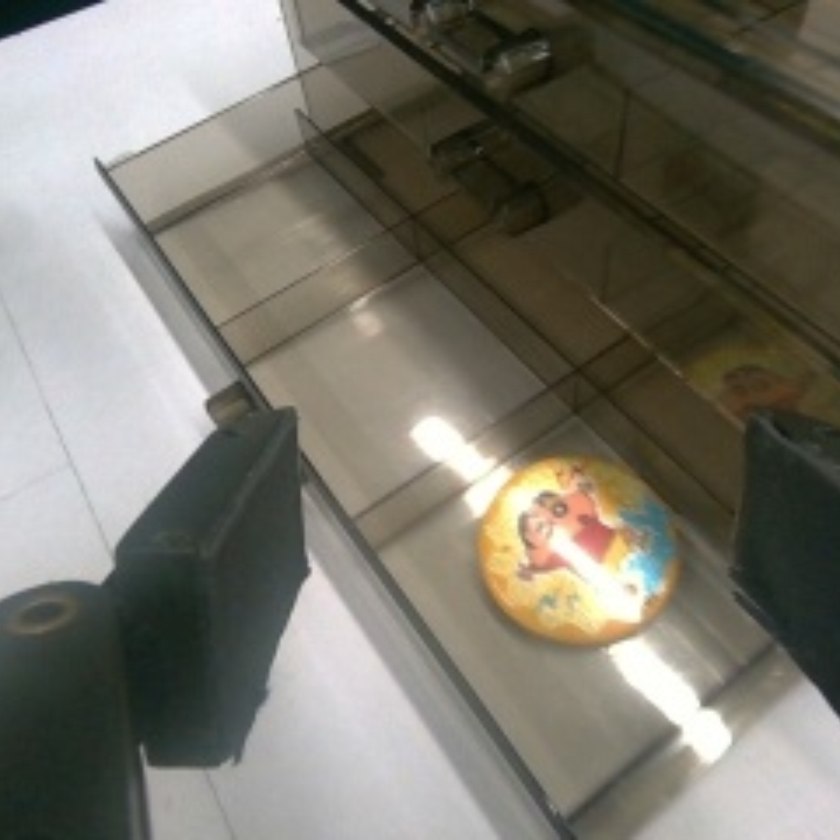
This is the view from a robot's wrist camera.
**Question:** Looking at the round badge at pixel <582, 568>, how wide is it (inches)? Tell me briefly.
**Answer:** 1.7in, roughly.

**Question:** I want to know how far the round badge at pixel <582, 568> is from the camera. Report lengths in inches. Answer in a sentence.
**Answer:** I'd say 6.6in.

